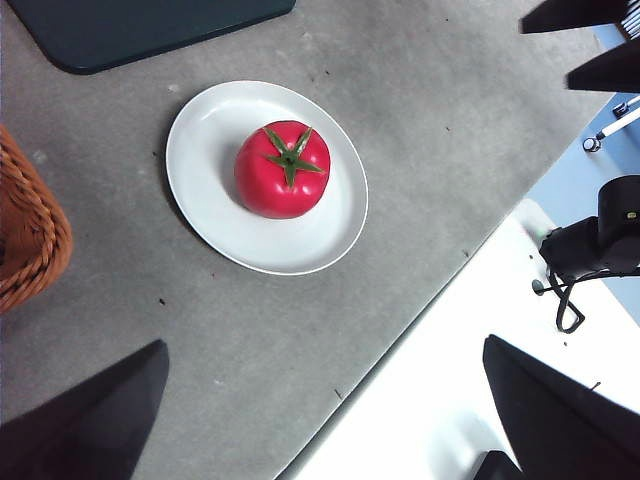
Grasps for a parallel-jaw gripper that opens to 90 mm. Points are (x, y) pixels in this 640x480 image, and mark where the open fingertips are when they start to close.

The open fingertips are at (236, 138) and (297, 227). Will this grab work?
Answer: Yes

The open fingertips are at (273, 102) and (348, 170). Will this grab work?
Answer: No

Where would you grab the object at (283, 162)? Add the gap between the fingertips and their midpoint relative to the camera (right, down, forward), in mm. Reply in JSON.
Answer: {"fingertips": [[238, 137], [321, 207]], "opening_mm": 90, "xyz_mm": [-39, -56, 382]}

